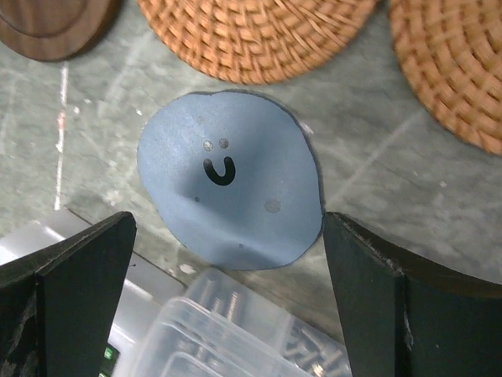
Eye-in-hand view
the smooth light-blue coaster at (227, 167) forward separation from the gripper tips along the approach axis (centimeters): 2.3
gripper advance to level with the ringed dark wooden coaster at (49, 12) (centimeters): 7.5
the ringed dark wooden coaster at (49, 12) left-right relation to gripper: left
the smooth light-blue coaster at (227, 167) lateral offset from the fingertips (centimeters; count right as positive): -0.1
